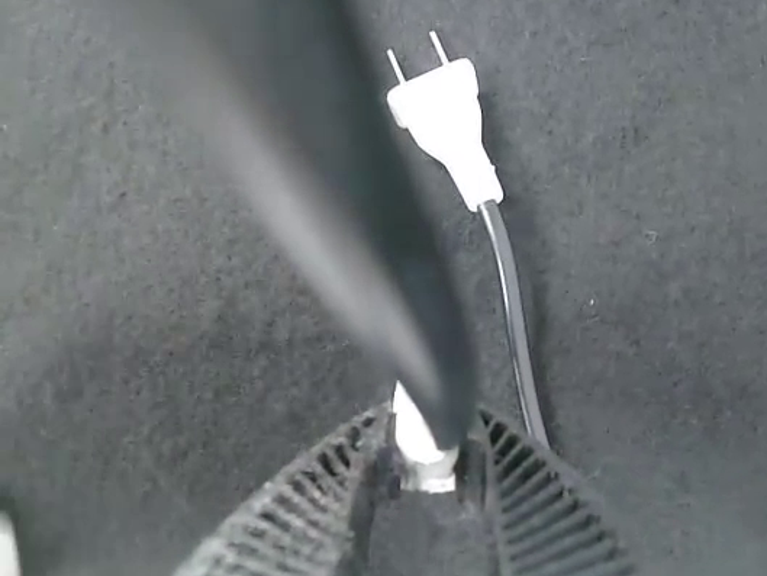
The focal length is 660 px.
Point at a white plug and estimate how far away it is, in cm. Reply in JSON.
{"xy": [437, 105], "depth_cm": 17.7}
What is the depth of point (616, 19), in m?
0.176
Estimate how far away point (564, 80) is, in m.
0.177
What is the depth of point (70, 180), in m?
0.186
